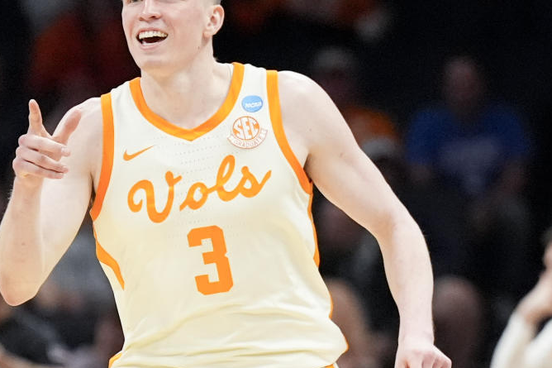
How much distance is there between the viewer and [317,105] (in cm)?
794

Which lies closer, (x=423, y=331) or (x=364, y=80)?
(x=423, y=331)

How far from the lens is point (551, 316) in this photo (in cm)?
1839

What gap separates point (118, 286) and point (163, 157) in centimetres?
41

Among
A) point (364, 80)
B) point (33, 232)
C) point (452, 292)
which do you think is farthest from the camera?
point (364, 80)

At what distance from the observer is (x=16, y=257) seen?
7.38 metres

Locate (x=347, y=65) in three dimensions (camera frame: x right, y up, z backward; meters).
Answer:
(0.55, 0.91, -20.63)

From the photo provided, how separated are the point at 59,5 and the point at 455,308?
730 centimetres

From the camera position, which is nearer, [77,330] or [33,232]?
[33,232]

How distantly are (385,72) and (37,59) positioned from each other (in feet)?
9.33

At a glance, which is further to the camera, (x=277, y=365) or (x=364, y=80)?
(x=364, y=80)

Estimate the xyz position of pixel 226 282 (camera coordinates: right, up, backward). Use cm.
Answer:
(-14, -27, -751)

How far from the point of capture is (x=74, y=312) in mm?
17256

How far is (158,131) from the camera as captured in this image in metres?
7.86

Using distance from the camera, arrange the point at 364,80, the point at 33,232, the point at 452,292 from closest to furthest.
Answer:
the point at 33,232
the point at 452,292
the point at 364,80

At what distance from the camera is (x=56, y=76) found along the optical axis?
71.8 ft

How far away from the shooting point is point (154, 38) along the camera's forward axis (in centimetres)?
788

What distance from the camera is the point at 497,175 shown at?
2007 cm

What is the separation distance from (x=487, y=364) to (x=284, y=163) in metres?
9.47

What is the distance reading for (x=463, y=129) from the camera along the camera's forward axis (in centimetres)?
2036

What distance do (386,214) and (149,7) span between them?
93 centimetres

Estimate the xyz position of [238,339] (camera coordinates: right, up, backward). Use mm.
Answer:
(-105, -432, -7486)

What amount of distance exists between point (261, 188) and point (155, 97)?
601 mm
